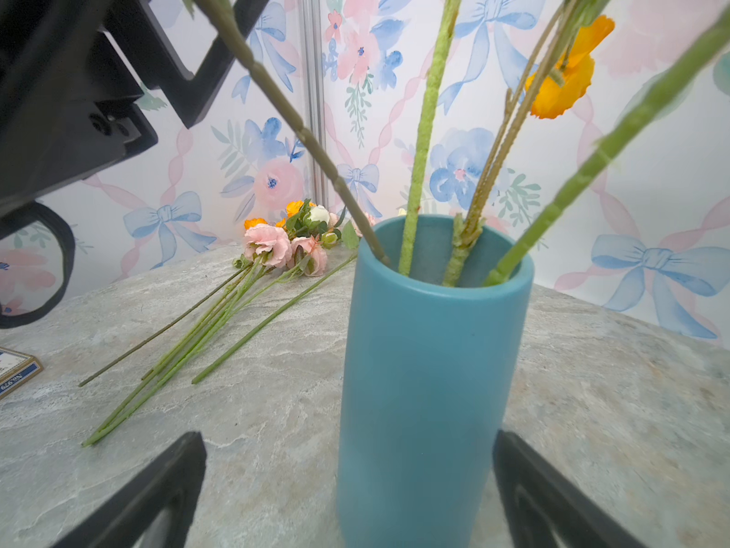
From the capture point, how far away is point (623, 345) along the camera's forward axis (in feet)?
1.344

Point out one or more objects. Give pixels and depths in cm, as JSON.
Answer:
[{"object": "teal vase", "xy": [428, 379], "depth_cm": 12.0}]

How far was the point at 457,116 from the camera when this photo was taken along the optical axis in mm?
561

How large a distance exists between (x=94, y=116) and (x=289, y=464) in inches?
10.60

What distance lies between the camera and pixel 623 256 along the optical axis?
1.543 ft

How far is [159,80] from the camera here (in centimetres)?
14.3

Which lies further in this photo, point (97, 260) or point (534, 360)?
point (97, 260)

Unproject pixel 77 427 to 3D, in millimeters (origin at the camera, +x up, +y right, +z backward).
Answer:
(-143, -287, -290)

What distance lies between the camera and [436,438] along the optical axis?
13.3cm

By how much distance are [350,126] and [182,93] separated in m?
0.635

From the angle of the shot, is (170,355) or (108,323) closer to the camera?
(170,355)

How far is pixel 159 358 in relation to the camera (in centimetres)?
36.9

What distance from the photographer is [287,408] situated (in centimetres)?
31.7

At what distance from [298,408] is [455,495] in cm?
20.1

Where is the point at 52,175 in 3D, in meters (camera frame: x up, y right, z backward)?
(0.027, -0.092, -0.085)

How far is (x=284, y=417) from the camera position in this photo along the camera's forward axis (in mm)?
309

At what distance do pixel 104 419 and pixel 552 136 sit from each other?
0.667m

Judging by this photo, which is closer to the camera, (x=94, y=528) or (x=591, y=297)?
(x=94, y=528)
